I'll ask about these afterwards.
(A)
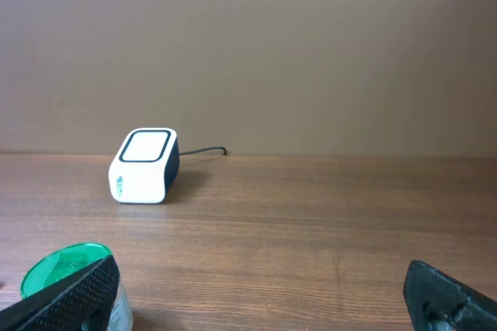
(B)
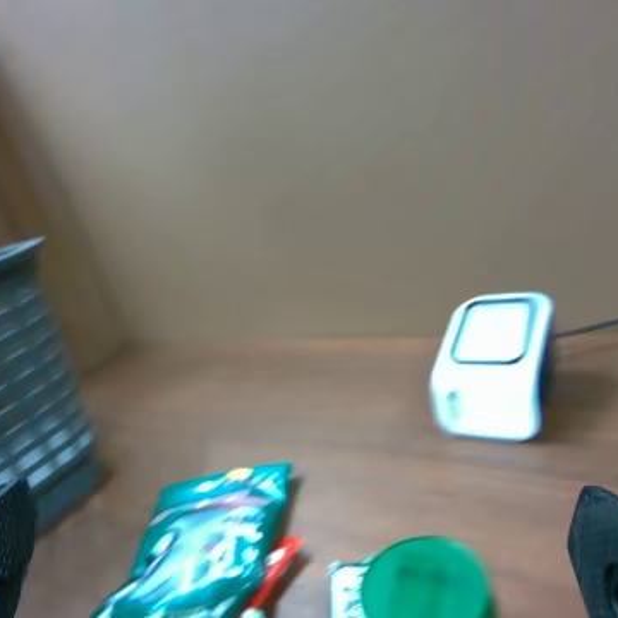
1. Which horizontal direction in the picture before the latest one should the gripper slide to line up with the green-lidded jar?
left
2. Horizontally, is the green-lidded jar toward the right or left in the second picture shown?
right
